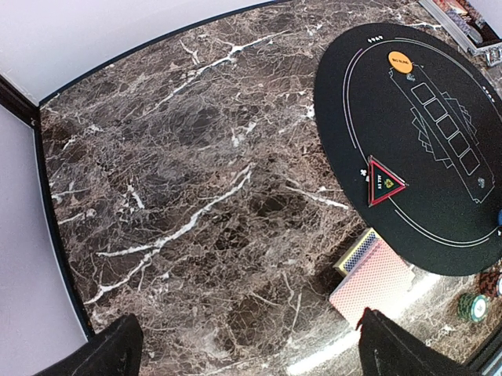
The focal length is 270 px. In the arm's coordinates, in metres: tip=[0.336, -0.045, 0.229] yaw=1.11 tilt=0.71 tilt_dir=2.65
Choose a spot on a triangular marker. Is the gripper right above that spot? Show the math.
Triangular marker: at (386, 183)
Going straight down, the gripper lands at: (245, 289)
Offset right in the image: about 0.192 m
Offset up in the image: about 0.124 m
Image right, in the arm's axes = (cos(yaw), sin(yaw)) = (cos(1.11), sin(1.11)) = (0.445, 0.896)
Image up, in the arm's axes = (-sin(yaw), cos(yaw)) = (-0.896, 0.445)
Move = offset right * image right + offset up * image up = 0.192 * (0.445, 0.896) + 0.124 * (-0.896, 0.445) = (-0.026, 0.227) m
Goal = tip + move = (0.336, -0.045) + (-0.026, 0.227) = (0.310, 0.182) m
Length of the move = sqrt((-0.026)^2 + 0.227^2) = 0.228 m
Lined up (within 0.02 m)? 0.228 >= 0.02, so no
